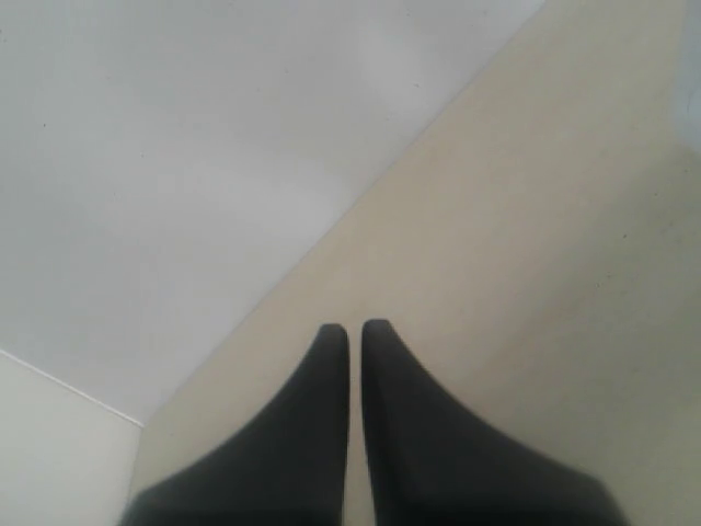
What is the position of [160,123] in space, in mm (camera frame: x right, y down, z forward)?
(-210, -128, 606)

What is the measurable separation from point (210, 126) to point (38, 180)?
19.9cm

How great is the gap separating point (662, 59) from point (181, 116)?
1.559 ft

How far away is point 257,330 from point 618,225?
439mm

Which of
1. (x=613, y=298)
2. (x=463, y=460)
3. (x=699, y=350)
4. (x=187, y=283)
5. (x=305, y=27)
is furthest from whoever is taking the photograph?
(x=187, y=283)

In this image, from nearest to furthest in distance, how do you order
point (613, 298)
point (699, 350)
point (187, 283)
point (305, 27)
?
point (699, 350), point (613, 298), point (305, 27), point (187, 283)

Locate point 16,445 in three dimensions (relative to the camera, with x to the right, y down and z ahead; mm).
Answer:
(-414, 259, 680)

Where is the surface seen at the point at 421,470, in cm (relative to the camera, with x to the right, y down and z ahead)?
(0.8, 2.7, 6.2)

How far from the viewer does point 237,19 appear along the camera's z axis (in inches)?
22.53

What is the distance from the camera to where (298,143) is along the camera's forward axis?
2.130 feet

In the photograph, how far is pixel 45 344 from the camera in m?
0.71

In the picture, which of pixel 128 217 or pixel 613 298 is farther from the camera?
pixel 128 217

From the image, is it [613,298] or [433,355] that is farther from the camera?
[433,355]

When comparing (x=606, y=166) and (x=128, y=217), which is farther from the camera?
(x=128, y=217)

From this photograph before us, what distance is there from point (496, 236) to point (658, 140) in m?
0.14

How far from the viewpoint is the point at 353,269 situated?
0.60 metres

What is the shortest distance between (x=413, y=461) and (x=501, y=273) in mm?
372

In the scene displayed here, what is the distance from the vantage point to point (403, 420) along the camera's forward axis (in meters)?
0.08

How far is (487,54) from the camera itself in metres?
0.65

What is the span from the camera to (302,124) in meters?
0.64

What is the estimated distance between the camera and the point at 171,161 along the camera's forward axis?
62.8 centimetres

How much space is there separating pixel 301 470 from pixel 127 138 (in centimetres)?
61.2

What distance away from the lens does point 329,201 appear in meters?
0.70
